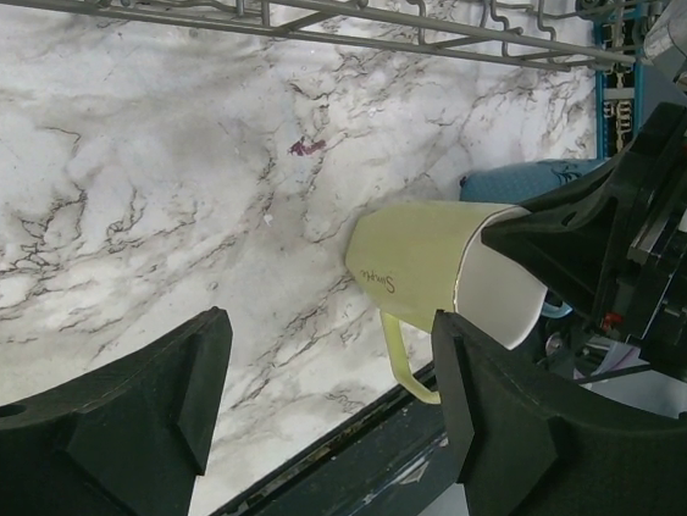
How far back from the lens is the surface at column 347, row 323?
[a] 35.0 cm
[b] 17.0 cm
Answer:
a
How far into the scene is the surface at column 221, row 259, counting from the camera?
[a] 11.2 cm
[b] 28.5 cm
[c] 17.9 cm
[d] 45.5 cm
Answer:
b
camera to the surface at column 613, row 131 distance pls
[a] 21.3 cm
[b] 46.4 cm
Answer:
b
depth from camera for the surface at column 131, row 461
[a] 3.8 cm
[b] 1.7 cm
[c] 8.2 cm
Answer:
c
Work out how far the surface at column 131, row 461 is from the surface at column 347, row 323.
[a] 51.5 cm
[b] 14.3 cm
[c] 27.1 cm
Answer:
c
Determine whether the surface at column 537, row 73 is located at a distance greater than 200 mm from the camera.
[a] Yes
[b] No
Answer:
a
